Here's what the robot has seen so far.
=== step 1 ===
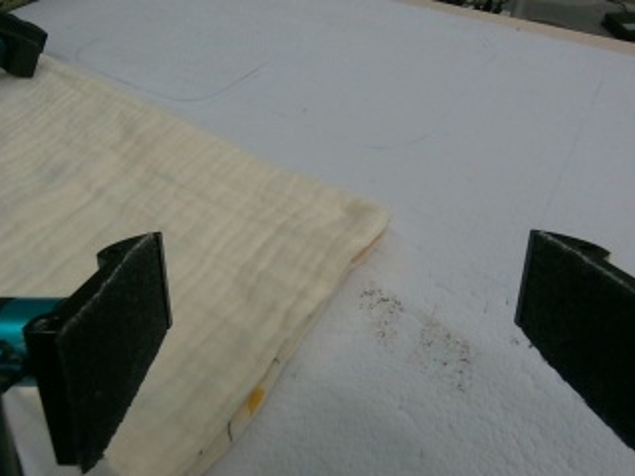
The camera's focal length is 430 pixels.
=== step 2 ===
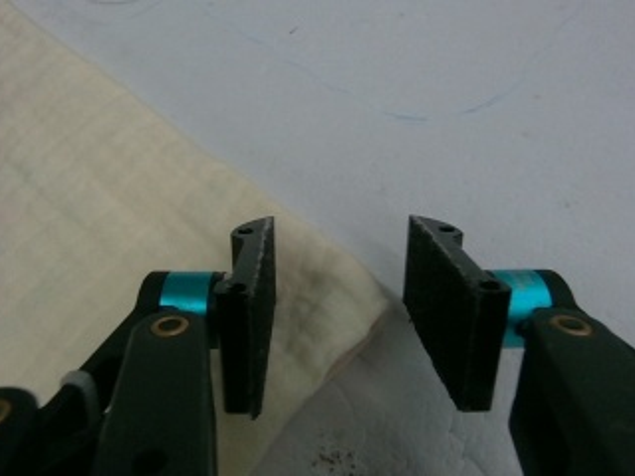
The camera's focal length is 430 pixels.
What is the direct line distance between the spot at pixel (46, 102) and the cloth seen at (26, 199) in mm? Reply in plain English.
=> That's roughly 40 millimeters.
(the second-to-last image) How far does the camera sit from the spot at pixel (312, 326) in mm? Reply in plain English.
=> About 168 millimeters from the camera.
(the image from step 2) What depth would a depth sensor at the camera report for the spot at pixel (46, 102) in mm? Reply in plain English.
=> That's 145 millimeters.
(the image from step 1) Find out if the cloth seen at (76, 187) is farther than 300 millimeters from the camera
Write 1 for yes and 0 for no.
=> 0
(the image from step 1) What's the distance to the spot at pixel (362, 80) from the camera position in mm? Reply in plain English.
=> The depth is 295 millimeters.
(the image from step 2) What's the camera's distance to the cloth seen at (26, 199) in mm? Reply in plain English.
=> The cloth seen at (26, 199) sits about 128 millimeters away.
